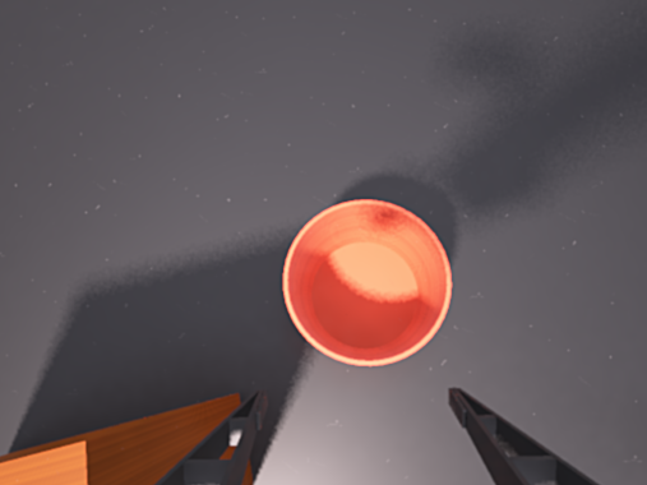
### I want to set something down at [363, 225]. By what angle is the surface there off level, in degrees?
82°.

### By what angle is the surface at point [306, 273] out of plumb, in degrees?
10°.

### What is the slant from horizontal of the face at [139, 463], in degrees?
90°.

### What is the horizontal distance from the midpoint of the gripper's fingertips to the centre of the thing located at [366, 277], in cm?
6.6 cm.

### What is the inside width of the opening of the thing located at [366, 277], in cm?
10.9 cm.

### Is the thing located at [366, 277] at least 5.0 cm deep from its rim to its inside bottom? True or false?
True.

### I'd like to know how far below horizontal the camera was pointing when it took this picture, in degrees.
73°.

